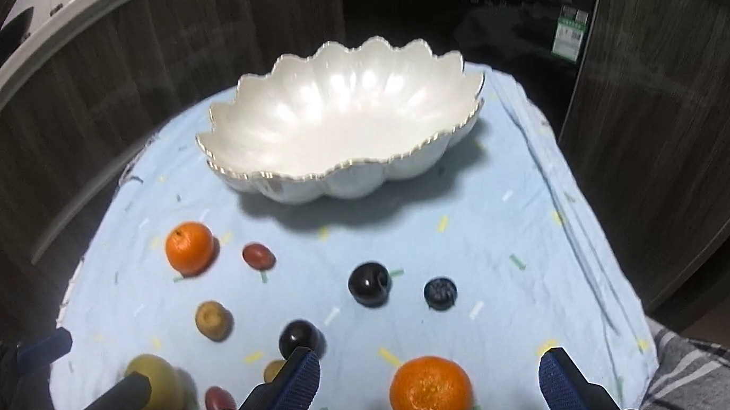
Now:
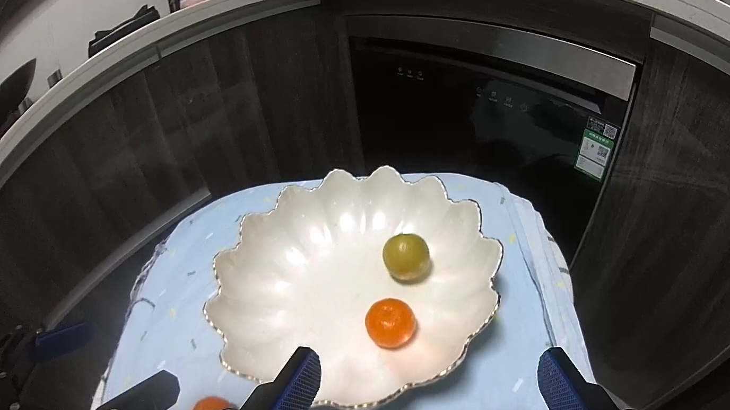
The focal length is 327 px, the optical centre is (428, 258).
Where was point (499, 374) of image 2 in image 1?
[488, 186]
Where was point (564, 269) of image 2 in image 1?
[545, 123]
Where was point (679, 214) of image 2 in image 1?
[653, 89]
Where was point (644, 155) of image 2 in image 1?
[614, 36]
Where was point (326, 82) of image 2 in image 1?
[317, 5]
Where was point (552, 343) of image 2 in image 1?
[538, 165]
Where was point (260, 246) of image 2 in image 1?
[255, 102]
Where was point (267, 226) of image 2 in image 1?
[262, 87]
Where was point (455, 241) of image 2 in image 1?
[440, 86]
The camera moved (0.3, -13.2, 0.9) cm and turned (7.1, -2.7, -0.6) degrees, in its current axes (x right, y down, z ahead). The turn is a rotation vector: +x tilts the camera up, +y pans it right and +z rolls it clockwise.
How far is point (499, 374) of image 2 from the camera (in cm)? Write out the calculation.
Match in image 1: (488, 186)
Lens distortion: too large to triangulate
Depth ≈ 27.4 cm
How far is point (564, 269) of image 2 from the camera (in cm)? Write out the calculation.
Match in image 1: (545, 123)
Lens distortion: too large to triangulate
Depth ≈ 35.9 cm
